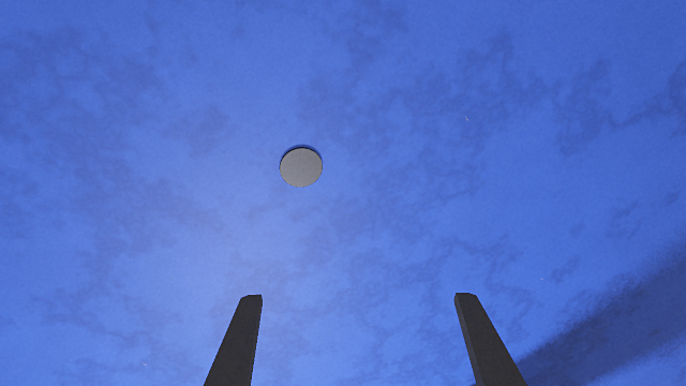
Q1. Is the coin located at (300, 166) further back in the scene than the spot at (382, 229)?
1) No 2) Yes
A1. 1

Q2. The spot at (58, 358) is how far from the coin located at (300, 166)?
1) 20.2 cm 2) 10.0 cm
A2. 1

Q3. Tell me how far into the scene the spot at (178, 216) sits, measured from the camera.
1) 47.1 cm 2) 22.7 cm
A3. 2

Q4. Give me the depth of the spot at (58, 358).
1) 25.7 cm 2) 13.4 cm
A4. 1

Q5. Quick one: depth of the spot at (60, 180)?
1) 20.4 cm 2) 13.2 cm 3) 8.5 cm 4) 31.5 cm
A5. 1

